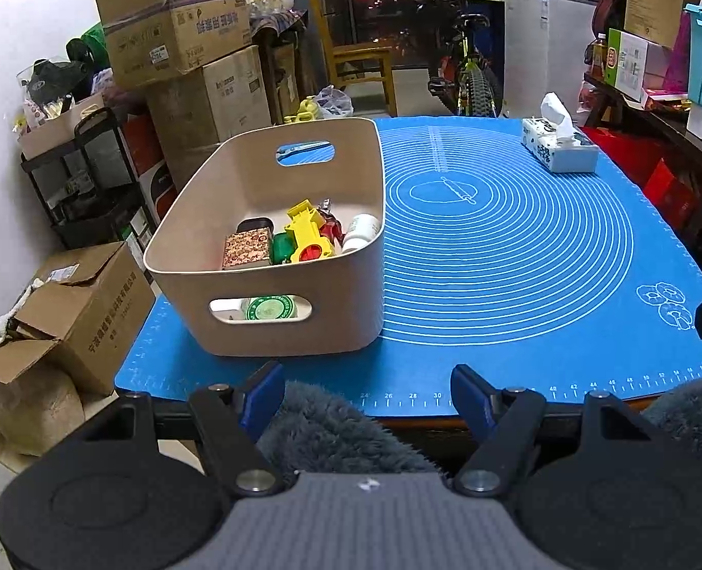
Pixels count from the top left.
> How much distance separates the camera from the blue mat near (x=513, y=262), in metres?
0.391
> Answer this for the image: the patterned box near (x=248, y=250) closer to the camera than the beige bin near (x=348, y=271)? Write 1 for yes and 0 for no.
0
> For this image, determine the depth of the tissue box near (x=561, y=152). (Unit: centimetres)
50.5
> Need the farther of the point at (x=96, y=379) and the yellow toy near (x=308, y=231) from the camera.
point at (x=96, y=379)
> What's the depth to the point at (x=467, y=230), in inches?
17.5
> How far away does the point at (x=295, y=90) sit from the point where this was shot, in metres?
1.721
